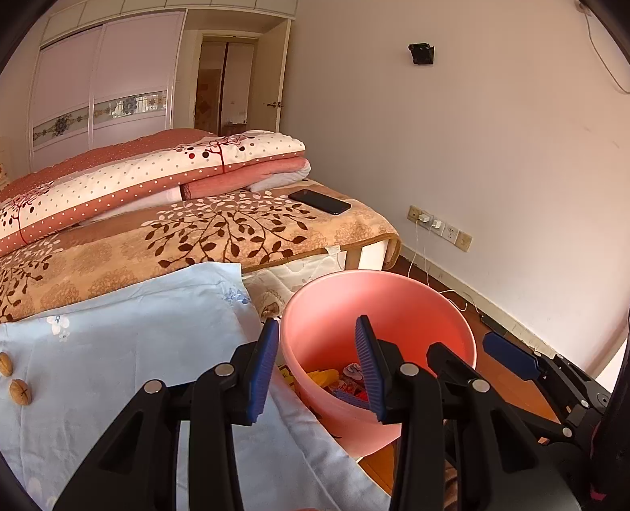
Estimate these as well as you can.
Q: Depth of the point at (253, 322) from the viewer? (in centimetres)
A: 30.0cm
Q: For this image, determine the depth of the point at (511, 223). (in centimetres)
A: 89.5cm
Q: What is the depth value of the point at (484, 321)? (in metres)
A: 0.992m
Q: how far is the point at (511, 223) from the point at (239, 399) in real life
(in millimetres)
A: 1281mm
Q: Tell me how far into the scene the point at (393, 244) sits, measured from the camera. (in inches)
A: 24.3in
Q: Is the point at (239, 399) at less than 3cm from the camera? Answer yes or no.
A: no
